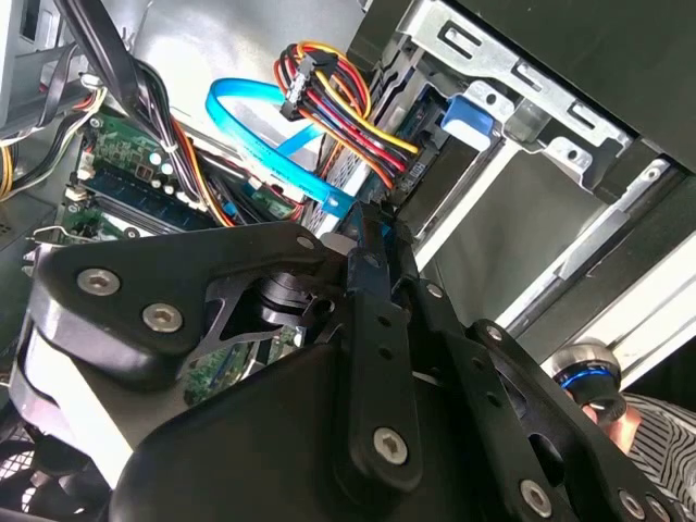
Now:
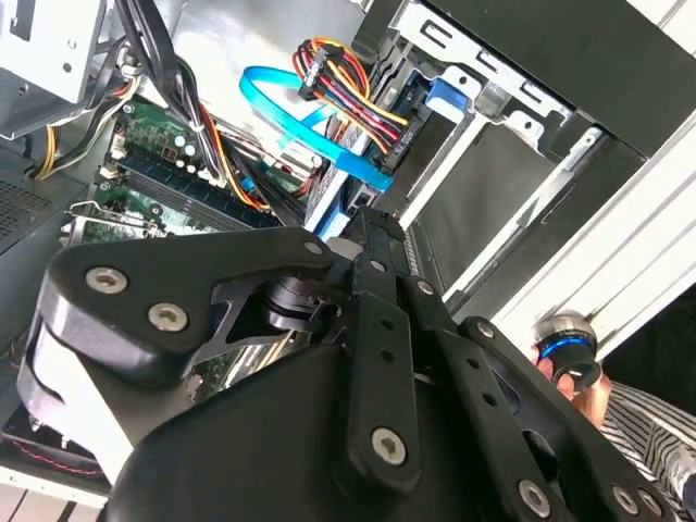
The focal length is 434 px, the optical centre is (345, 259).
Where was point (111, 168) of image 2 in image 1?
[78, 189]
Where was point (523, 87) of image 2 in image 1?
[572, 109]
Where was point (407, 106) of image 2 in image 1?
[416, 126]
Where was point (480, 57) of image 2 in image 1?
[516, 70]
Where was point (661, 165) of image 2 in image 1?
out of view
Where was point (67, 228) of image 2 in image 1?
[31, 256]
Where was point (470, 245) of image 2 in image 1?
[488, 283]
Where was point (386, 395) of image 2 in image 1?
on the gripper
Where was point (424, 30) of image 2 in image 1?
[444, 35]
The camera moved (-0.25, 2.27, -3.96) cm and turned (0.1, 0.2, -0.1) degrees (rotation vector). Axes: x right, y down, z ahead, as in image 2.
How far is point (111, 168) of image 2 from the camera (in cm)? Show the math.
Same point in image 1: (78, 189)
Lens distortion: small
Corrected for the turn = (78, 189) rotated by (-0.1, -0.2, 0.1) degrees = (76, 189)
Shift in x = 76 - 111 = -35 px
Pixels from centre = 76 - 345 = -269 px
Depth = (focal length * move right - pixels from centre * move ahead) / shift = (434 * (-0.25) - (-269) * (-3.96)) / (-35) = (-108.5 - 1065.24) / (-35) = -1173.74 / (-35) = 33.5 cm
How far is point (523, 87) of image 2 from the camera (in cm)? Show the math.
Same point in image 1: (572, 109)
Lens distortion: small
Corrected for the turn = (572, 109) rotated by (-0.1, -0.2, 0.1) degrees = (570, 111)
Shift in x = 570 - 523 = 47 px
Pixels from centre = 570 - 345 = 225 px
Depth = (focal length * move right - pixels from centre * move ahead) / shift = (434 * (-0.25) - 225 * (-3.96)) / 47 = (-108.5 - (-891)) / 47 = 782.5 / 47 = 16.6 cm
